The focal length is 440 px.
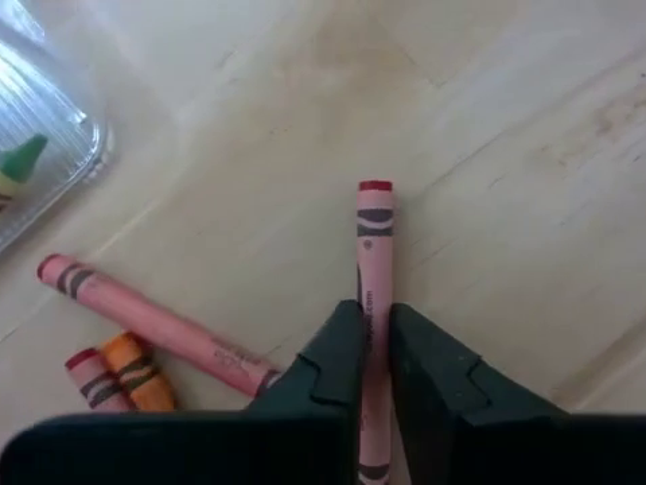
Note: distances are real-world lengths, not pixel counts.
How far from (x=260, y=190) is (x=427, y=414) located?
0.069 m

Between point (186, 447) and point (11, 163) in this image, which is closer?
point (186, 447)

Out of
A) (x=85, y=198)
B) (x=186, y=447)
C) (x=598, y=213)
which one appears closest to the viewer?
(x=186, y=447)

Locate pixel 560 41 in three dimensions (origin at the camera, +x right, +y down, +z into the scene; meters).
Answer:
(0.057, -0.048, 0.103)

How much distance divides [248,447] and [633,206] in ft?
0.343

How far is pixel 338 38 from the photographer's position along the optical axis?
0.111 metres

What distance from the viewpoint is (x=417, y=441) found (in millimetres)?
74

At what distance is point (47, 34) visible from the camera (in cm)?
12.4

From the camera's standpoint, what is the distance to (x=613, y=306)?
0.325 feet

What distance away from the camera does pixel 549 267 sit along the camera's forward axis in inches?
4.00

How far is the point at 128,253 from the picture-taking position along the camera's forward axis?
0.119m

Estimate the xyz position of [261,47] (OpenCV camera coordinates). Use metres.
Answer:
(-0.016, -0.051, 0.114)

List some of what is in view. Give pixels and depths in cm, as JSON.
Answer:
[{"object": "short orange crayon", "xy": [135, 369], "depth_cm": 11.1}]

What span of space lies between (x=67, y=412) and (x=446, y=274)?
0.108m

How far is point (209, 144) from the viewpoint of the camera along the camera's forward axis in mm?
116

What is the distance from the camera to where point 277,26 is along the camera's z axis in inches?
4.47

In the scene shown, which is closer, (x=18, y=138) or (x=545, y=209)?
(x=545, y=209)

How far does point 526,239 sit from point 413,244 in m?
0.027
